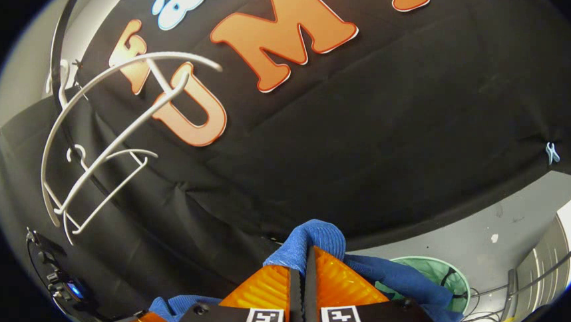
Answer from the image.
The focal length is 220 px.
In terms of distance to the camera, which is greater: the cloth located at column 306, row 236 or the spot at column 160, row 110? The spot at column 160, row 110
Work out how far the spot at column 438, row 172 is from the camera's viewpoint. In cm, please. About 71.9cm
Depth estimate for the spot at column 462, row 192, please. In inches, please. About 29.6in
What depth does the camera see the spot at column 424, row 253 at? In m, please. About 0.913m
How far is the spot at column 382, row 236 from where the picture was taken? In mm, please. About 991mm
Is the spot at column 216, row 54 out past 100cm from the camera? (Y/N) N
